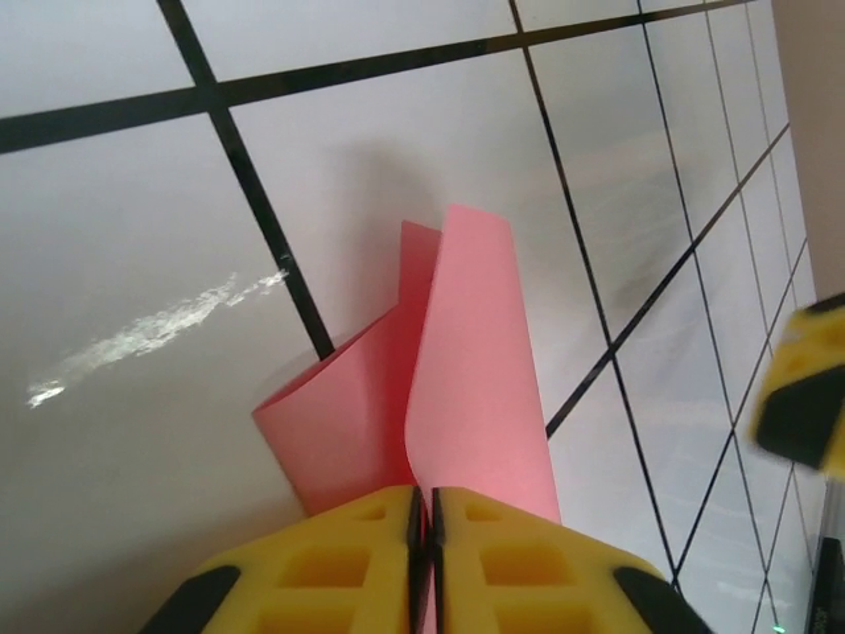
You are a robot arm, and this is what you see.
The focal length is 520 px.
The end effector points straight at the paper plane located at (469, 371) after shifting 0.9 cm right and 1.1 cm up.
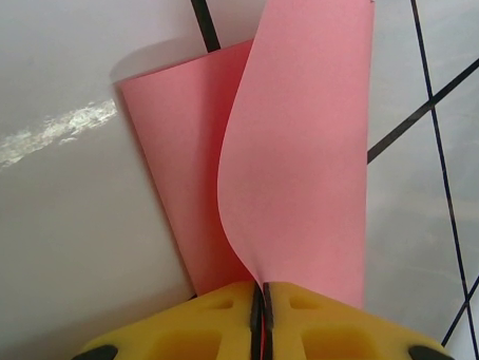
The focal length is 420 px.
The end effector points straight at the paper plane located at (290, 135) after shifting 0.7 cm right and 2.9 cm up.
